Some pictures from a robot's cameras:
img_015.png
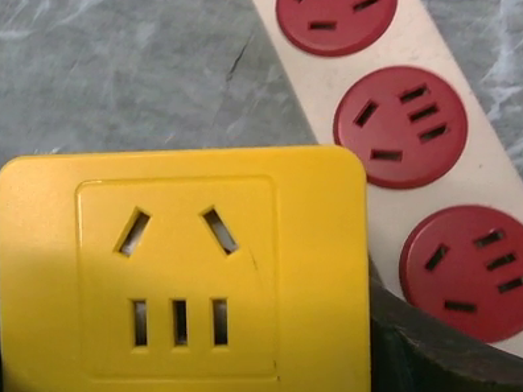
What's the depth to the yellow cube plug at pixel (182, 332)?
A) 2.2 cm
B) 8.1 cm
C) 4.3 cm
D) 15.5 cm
B) 8.1 cm
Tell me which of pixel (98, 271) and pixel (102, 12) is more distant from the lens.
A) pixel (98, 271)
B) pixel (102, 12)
B) pixel (102, 12)
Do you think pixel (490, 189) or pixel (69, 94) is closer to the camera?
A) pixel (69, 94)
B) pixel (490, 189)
B) pixel (490, 189)
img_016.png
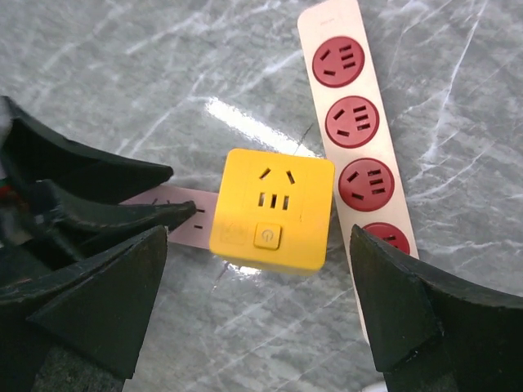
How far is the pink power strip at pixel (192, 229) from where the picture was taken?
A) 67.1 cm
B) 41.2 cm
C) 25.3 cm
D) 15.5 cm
C) 25.3 cm
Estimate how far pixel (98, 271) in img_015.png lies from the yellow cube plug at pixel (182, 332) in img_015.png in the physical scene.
1.6 cm
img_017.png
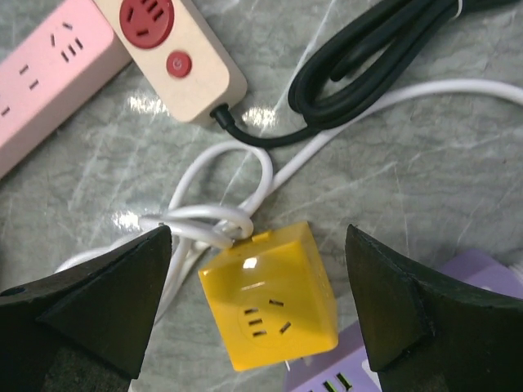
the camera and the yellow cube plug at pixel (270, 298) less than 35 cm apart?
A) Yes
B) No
A) Yes
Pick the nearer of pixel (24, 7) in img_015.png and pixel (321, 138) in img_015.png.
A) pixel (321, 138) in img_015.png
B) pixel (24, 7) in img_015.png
A) pixel (321, 138) in img_015.png
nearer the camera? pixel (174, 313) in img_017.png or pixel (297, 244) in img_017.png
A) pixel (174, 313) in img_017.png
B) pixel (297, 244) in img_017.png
B) pixel (297, 244) in img_017.png
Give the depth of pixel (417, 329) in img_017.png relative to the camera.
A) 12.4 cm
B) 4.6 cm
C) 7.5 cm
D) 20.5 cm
C) 7.5 cm
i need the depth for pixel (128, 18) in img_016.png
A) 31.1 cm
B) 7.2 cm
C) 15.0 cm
A) 31.1 cm
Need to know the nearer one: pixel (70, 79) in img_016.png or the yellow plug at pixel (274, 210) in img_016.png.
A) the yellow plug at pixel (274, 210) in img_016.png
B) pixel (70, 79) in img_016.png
A) the yellow plug at pixel (274, 210) in img_016.png
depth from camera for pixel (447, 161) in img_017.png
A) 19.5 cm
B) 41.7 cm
A) 19.5 cm
